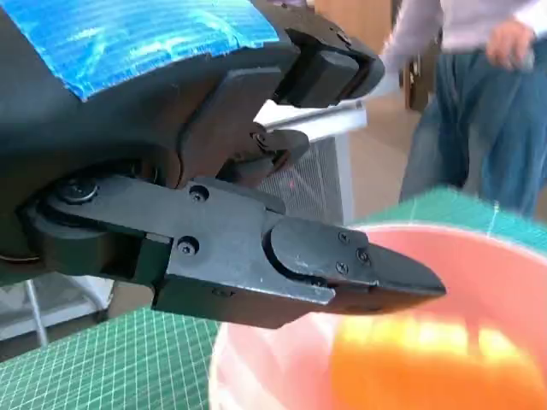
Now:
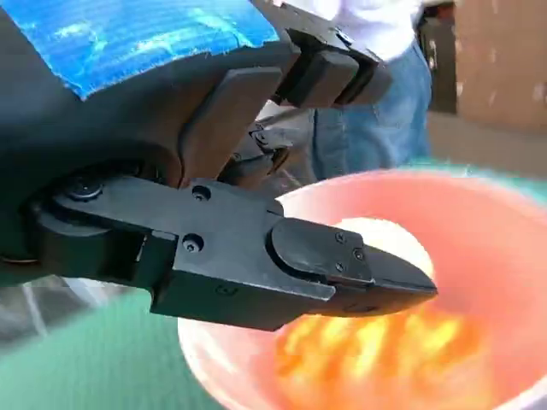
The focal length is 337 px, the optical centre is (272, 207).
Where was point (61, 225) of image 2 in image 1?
on the gripper
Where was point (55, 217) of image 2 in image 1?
on the gripper
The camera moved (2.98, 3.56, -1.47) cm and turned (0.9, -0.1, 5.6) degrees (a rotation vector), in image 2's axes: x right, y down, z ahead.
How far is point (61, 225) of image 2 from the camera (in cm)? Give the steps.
Match in image 1: it moves with the camera, so can't triangulate
Depth by eye: about 5.7 cm
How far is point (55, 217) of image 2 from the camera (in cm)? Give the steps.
Match in image 1: it moves with the camera, so can't triangulate
Depth by eye: about 5.7 cm
